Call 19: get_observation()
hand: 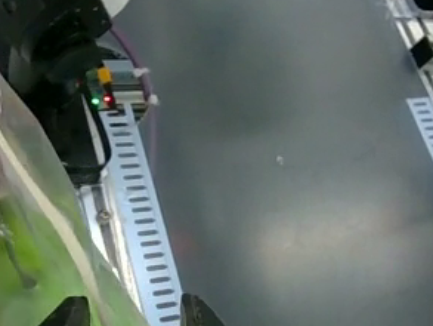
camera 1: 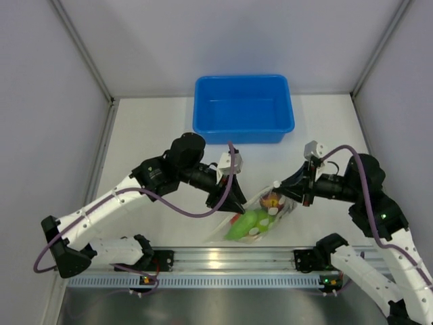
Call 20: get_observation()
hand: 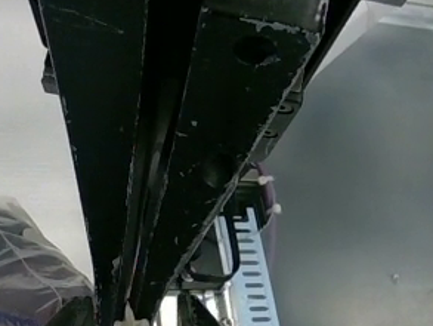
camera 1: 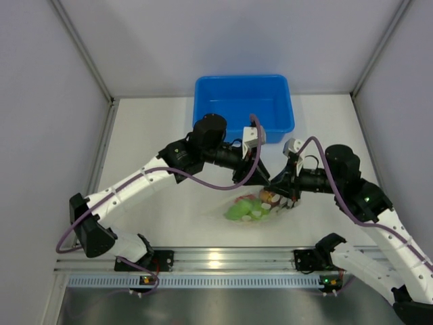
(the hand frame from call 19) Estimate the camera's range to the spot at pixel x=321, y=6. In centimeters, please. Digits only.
74.8
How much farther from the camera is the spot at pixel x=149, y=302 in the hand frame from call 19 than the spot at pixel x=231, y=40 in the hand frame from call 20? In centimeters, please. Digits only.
35.4
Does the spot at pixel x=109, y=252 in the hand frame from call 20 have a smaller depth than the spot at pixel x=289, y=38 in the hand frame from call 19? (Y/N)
Y
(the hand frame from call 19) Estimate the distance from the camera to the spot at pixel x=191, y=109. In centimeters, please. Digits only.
58.6
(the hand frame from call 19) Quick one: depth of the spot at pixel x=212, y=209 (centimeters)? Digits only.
53.6
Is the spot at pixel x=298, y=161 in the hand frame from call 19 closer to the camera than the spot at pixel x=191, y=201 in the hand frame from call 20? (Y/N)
N
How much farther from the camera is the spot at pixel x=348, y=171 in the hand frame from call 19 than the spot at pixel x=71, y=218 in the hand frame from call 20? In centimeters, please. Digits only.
13.9
